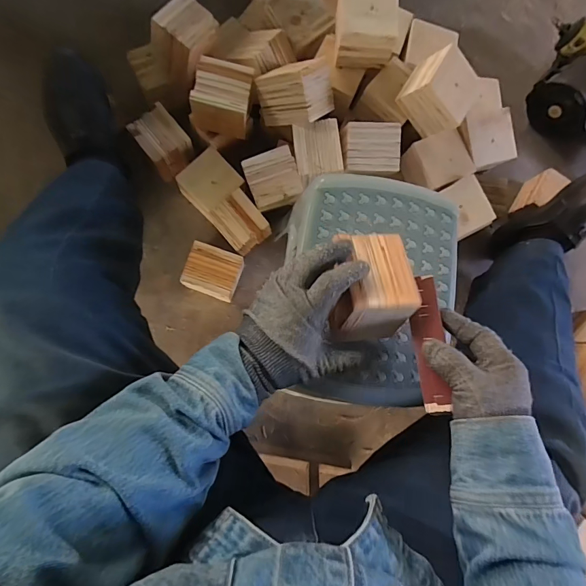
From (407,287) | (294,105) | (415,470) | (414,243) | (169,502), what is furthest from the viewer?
(294,105)

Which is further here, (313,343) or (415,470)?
(415,470)

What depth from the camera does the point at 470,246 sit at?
90.9cm

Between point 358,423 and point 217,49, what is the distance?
2.581ft

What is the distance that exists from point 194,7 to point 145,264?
1.574 ft

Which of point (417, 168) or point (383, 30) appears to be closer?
point (383, 30)

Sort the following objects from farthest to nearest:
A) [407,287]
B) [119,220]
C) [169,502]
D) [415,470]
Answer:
1. [119,220]
2. [415,470]
3. [407,287]
4. [169,502]

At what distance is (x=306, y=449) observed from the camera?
0.78 meters

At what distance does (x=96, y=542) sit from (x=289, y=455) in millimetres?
554

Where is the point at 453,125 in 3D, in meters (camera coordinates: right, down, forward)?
(0.276, -0.289, 0.677)

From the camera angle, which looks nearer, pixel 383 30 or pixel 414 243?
pixel 414 243

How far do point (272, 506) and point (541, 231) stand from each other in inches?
29.22

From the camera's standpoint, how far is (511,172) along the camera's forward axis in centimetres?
100.6

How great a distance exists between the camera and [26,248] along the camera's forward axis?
373mm

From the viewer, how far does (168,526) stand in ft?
0.97

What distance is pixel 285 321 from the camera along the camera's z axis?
0.38 m

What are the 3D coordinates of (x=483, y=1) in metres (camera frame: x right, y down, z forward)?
(0.475, -0.727, 0.988)

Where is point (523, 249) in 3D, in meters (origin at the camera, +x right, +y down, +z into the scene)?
(0.451, -0.084, 0.762)

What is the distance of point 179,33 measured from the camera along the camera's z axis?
67.4 cm

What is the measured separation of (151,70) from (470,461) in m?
0.83

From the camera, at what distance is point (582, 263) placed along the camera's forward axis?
0.95 metres

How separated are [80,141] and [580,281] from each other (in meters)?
1.13

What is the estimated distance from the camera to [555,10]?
0.99 meters
